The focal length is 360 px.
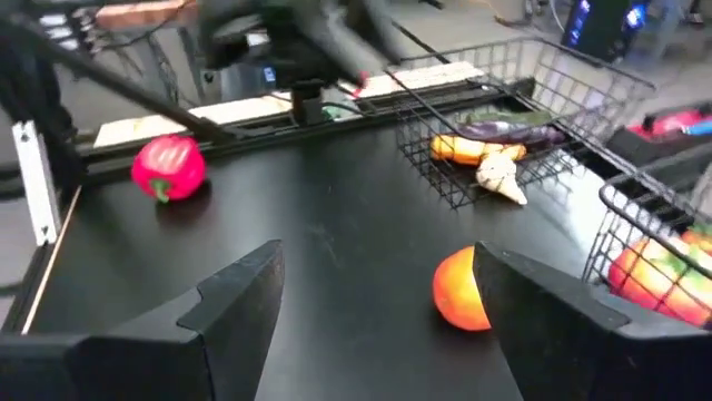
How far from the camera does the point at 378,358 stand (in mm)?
325

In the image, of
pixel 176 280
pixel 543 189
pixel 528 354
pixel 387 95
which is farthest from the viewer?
pixel 387 95

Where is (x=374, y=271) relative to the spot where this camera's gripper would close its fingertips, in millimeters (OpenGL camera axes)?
(12, -62, -288)

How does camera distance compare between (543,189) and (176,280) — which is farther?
(543,189)

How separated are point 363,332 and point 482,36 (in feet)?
11.335

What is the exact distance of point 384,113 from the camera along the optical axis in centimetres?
62.7

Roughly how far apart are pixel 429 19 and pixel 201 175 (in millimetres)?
3719

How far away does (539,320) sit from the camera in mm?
77

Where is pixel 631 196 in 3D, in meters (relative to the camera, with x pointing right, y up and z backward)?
(0.362, 0.001, -0.468)

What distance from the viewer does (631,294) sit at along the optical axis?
0.320 meters

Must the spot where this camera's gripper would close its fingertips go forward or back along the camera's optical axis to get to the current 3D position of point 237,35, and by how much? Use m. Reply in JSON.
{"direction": "forward", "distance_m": 0.128}

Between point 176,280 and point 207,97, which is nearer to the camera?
point 176,280

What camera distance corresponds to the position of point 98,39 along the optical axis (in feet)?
4.418

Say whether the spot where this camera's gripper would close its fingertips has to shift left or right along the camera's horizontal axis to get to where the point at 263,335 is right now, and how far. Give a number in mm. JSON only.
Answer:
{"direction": "left", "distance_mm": 32}

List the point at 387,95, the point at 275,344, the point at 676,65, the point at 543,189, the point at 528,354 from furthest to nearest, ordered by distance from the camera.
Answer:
the point at 676,65 → the point at 387,95 → the point at 543,189 → the point at 275,344 → the point at 528,354

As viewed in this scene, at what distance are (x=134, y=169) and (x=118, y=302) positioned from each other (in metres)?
0.166

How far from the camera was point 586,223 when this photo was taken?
44.2cm

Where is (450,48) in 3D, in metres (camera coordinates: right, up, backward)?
(0.801, 1.233, -3.001)

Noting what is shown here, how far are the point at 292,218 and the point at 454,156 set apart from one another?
0.783 ft

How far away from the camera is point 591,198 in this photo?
0.473m

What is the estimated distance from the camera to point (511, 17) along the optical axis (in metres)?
3.553

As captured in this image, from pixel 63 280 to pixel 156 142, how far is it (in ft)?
0.619

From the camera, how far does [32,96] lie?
44.3 centimetres

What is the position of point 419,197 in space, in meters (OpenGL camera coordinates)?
(0.088, 0.000, -0.484)

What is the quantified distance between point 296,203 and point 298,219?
0.106ft

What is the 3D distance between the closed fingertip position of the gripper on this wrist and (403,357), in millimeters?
252

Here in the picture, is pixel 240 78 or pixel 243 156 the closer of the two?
pixel 243 156
